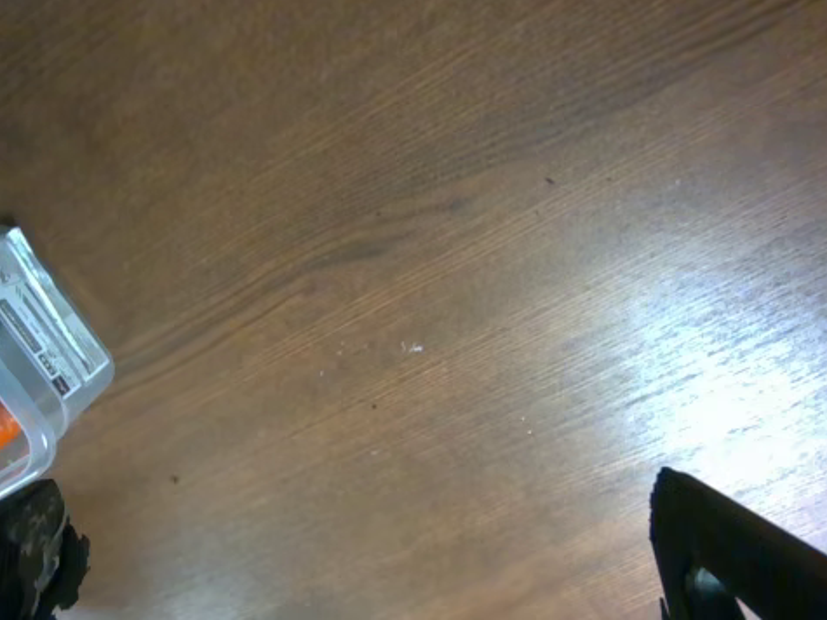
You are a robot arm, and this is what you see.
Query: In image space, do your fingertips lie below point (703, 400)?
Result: Yes.
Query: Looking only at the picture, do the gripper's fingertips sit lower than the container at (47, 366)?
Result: Yes.
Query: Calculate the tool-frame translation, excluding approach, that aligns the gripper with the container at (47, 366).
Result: Shift 0.144 m to the left and 0.073 m down.
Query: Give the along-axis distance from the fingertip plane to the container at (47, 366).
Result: That'd be 0.169 m.
